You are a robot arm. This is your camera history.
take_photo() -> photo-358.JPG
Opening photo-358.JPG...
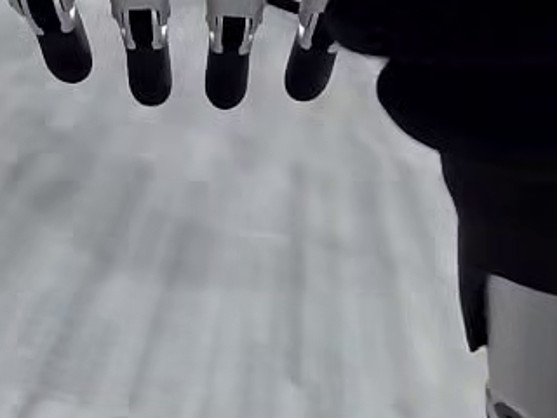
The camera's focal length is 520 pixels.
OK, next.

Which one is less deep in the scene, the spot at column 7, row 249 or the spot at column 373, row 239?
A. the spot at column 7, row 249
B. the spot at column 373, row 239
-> A.
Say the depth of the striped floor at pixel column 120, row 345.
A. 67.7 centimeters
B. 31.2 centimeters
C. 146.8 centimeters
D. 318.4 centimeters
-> A.
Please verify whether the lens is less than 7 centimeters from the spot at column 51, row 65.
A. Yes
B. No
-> B.
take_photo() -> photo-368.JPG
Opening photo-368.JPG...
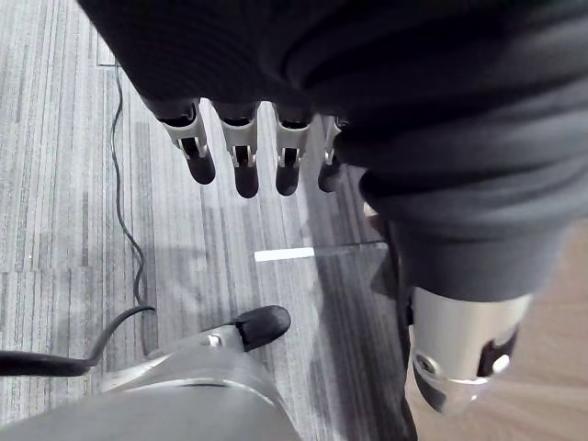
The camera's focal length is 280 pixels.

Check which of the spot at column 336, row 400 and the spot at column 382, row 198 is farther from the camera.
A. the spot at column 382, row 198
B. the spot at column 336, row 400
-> B.
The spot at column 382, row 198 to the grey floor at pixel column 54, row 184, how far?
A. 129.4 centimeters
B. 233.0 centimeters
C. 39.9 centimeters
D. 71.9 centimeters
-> D.
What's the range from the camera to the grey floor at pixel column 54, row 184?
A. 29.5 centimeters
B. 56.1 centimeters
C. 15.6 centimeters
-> B.
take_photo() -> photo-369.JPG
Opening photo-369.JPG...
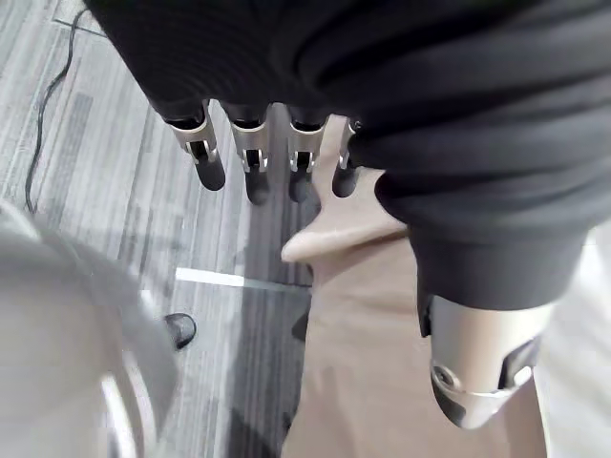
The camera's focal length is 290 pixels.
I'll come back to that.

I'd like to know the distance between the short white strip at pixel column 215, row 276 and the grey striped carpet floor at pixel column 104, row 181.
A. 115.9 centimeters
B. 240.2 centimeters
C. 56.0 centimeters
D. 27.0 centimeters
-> D.
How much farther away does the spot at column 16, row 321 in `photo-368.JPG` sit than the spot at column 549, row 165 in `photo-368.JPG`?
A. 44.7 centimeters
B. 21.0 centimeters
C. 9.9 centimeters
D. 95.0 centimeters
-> A.
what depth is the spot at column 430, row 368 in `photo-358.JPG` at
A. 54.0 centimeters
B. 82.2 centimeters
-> B.
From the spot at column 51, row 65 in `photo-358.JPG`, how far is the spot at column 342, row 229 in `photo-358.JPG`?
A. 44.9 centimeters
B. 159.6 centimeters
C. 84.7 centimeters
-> C.
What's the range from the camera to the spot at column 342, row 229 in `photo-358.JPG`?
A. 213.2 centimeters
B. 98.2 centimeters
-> B.
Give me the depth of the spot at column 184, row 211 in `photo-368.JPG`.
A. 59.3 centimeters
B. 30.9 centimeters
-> A.
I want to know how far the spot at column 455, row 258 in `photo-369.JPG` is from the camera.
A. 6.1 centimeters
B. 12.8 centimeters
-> A.
